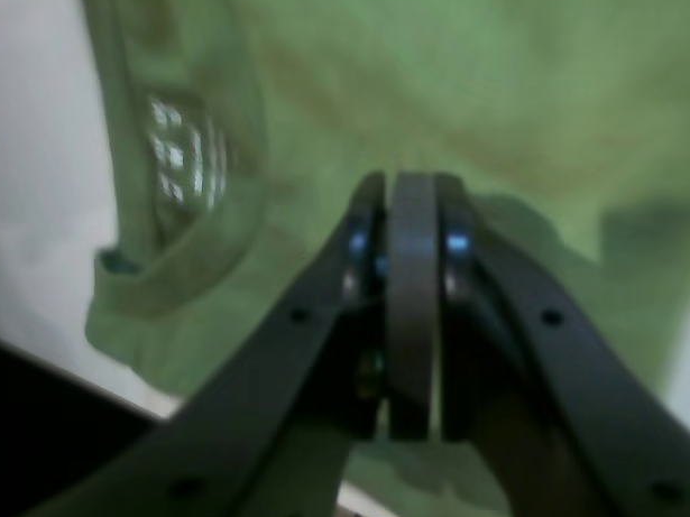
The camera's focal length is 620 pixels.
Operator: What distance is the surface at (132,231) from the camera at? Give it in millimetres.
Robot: 273 millimetres
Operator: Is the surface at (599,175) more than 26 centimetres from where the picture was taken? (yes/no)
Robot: no
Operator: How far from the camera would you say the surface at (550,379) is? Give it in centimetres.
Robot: 6.8 centimetres
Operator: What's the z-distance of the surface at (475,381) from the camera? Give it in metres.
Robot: 0.089 metres
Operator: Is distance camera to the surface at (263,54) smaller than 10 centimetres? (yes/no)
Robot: no
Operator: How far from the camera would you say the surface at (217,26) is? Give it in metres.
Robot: 0.216 metres
